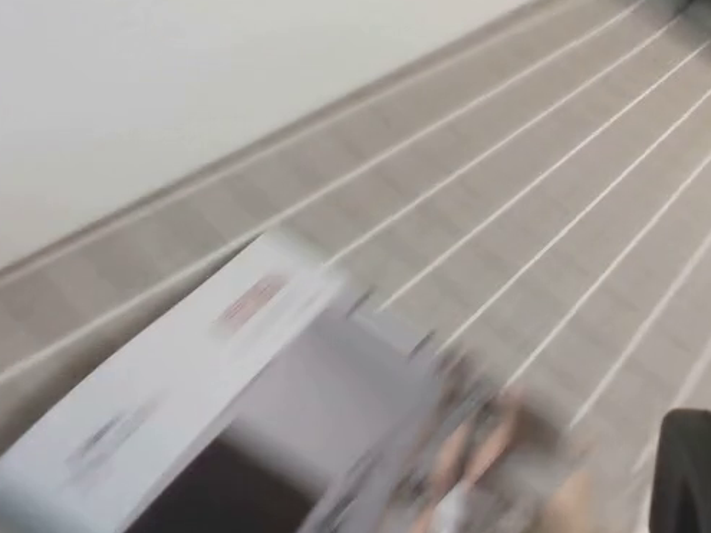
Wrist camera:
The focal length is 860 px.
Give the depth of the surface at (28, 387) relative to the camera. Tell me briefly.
The surface at (28, 387) is at a depth of 40.9 cm.
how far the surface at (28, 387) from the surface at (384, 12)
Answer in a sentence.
The surface at (384, 12) lies at a distance from the surface at (28, 387) of about 34.3 cm.
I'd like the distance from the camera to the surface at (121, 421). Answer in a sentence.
Along the camera's viewing axis, the surface at (121, 421) is 40.4 cm out.
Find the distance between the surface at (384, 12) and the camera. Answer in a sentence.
The picture puts the surface at (384, 12) at a depth of 59.7 cm.
